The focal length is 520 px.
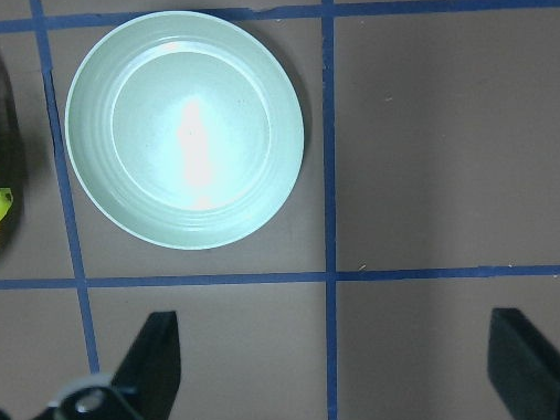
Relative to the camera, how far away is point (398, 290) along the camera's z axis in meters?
0.487

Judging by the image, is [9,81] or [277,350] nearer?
[9,81]

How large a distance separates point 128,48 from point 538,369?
0.388 metres

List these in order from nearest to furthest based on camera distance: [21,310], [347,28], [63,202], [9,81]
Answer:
[347,28] < [9,81] < [63,202] < [21,310]

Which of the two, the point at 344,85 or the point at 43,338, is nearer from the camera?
the point at 344,85

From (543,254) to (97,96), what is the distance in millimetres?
418

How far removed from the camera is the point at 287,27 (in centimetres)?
42.0

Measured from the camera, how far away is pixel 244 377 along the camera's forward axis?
525 mm

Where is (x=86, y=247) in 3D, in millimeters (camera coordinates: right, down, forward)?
(-180, 34, 488)

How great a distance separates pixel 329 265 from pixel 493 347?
34.1 centimetres

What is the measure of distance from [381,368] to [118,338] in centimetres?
26.1

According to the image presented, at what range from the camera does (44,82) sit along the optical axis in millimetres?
444

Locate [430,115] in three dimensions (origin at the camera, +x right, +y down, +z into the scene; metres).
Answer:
(0.128, -0.081, 0.435)

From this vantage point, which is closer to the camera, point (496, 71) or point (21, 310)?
point (496, 71)

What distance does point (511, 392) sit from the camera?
0.423 ft

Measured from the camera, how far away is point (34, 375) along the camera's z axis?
0.535 meters

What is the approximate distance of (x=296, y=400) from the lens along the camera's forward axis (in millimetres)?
530

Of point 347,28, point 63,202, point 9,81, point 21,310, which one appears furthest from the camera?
point 21,310

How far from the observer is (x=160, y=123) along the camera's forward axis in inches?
17.44

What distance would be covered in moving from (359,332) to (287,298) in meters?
0.078

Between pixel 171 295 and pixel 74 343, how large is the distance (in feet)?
0.373

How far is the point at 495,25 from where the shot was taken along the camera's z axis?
16.17 inches

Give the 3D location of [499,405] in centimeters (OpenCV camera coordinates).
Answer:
(22.3, 19.8, 52.2)
